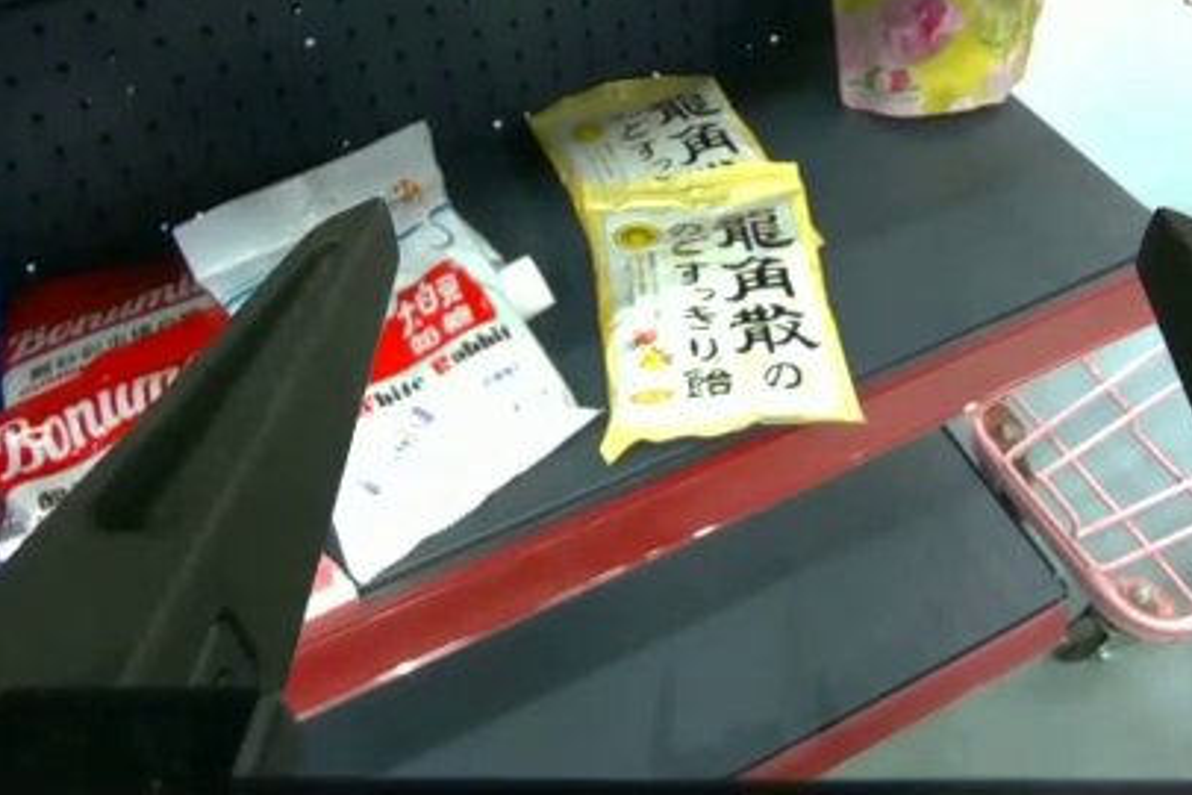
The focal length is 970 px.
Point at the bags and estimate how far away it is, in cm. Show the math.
Location: (704, 281)
Opposite edges: (601, 324), (821, 287)
Apparent span = sqrt((821 - 601)^2 + (324 - 287)^2) = 223 px
True span ≈ 12.3 cm
Distance = focal length * true span / apparent span = 970 * 12.3 / 223 = 53.5 cm
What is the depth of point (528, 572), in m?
0.471
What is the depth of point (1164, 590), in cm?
93.6
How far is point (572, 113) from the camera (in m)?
0.655
